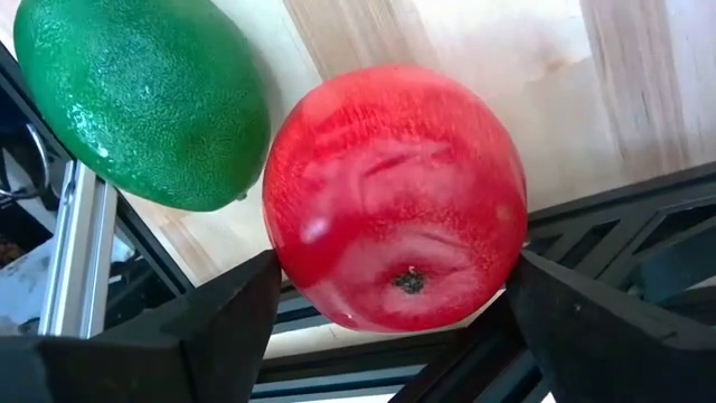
**Question:** Give the lateral move that would center the gripper on the lime.
Options: left: 0.071 m | right: 0.071 m
**Answer:** left: 0.071 m

**Question:** How far forward must the end effector still travel before its fingertips draw even with the lime?
**Answer:** 0.007 m

